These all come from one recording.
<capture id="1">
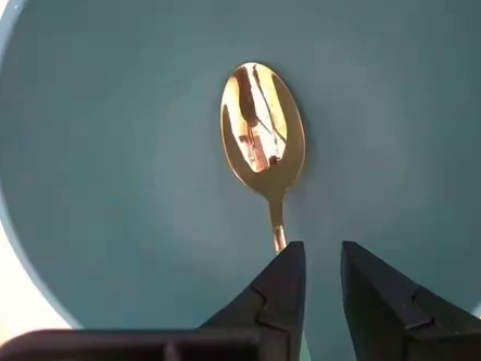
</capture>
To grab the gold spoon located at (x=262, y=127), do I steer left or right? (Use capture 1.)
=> left
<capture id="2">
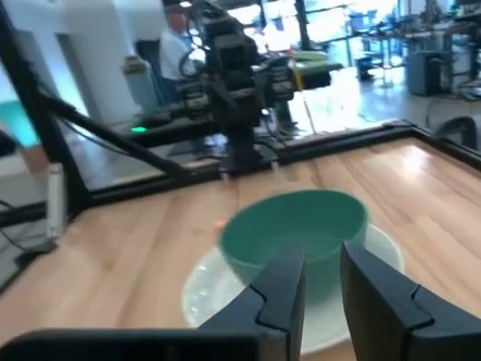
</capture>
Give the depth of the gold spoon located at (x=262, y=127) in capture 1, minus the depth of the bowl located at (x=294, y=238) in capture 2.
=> -262 mm
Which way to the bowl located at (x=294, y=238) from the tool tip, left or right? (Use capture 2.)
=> left
